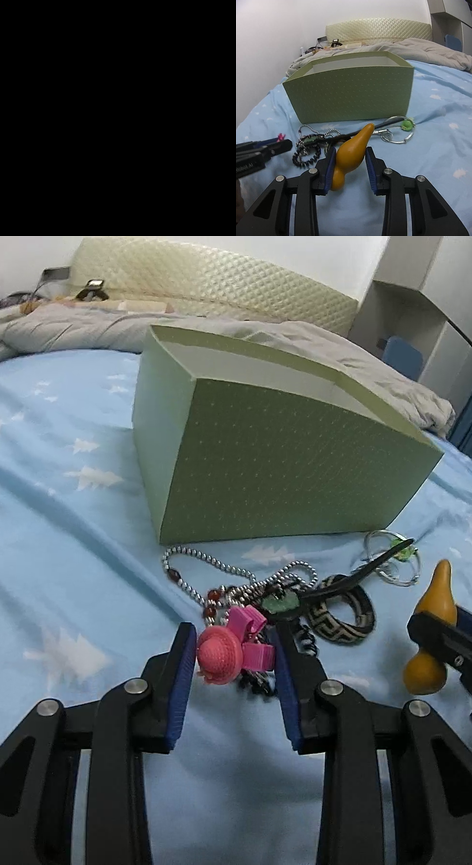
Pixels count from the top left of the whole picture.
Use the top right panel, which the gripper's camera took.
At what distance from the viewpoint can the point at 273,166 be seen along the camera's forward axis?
144 mm

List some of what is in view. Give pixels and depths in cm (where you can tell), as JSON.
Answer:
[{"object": "yellow gourd pendant", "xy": [352, 152], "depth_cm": 10.0}, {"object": "green box", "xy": [350, 94], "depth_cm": 19.1}, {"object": "black beaded bracelet", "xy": [307, 155]}, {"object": "green charm", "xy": [407, 124], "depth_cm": 18.7}]

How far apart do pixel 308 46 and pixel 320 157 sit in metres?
2.072

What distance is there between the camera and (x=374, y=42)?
54.80 inches

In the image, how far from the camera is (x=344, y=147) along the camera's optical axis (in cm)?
10.5

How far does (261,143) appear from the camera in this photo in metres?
0.132

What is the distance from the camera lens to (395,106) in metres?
0.200

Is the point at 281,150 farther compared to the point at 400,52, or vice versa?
the point at 400,52

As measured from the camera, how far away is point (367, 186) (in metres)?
0.119

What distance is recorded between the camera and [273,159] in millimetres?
155

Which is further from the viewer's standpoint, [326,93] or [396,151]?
[326,93]

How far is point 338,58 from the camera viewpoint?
297 millimetres

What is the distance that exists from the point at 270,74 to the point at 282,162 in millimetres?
1250

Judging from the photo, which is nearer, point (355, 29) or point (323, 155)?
point (323, 155)

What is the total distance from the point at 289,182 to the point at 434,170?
6.78 inches

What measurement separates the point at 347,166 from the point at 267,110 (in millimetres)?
418

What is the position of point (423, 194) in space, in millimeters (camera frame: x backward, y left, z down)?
(-45, -43, 45)

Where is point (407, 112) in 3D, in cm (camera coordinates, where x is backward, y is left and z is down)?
(-22.0, -11.6, -1.2)
